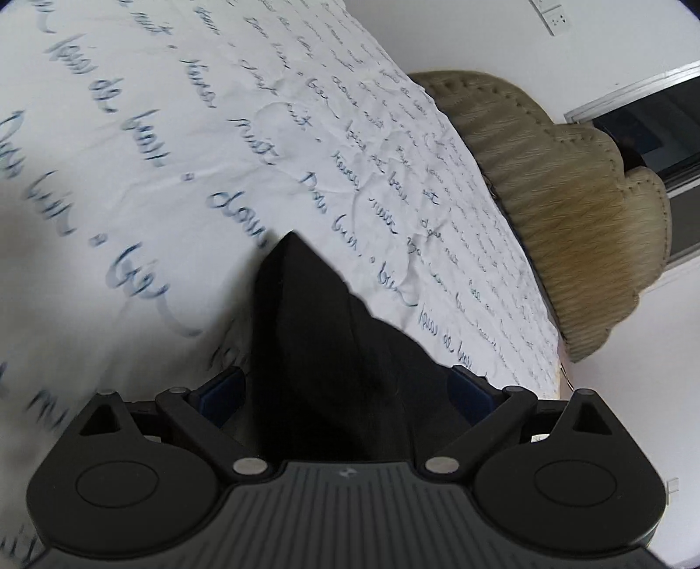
Looking through the camera, the surface at x=74, y=377 is about 87 millimeters away.
The range from the camera to the surface at x=174, y=41 is 153 millimeters.
With the surface at x=318, y=219 set to zero depth, the surface at x=417, y=255 sits at 104 millimeters.
Seen from the camera, of the surface at x=593, y=348 and the surface at x=401, y=95 the further one is the surface at x=593, y=348.
